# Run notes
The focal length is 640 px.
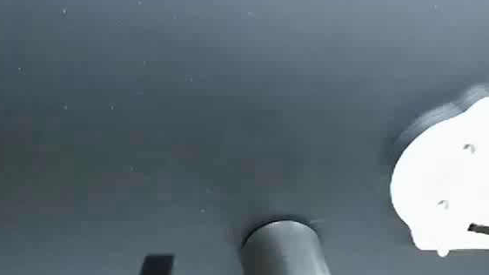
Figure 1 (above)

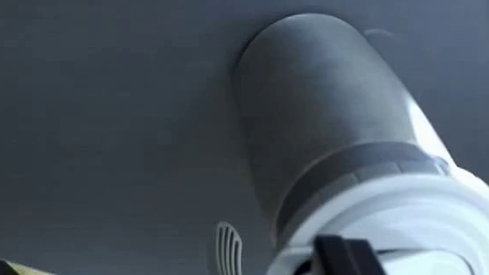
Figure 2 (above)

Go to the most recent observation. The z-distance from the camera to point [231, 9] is 412 millimeters.
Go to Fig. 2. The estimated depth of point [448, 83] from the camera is 438 millimeters.
